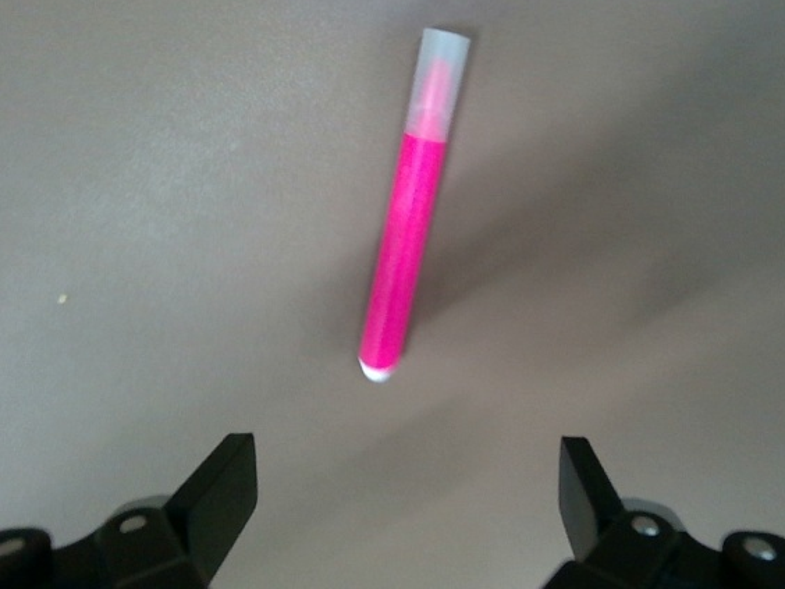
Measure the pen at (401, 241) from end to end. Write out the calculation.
True size ≈ 13.9 cm
Endpoints: (371, 379), (448, 31)
Size in pixels = √((448 − 371)² + (379 − 31)²) = 356 px
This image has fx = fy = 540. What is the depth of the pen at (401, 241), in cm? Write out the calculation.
Depth = focal length × true size ÷ size in pixels = 540 × 13.9 ÷ 356 = 21.1 cm
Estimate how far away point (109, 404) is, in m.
0.232
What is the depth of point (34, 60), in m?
0.185
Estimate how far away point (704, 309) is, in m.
0.222
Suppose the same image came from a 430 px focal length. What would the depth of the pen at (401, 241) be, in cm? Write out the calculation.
Depth = focal length × true size ÷ size in pixels = 430 × 13.9 ÷ 356 = 16.8 cm
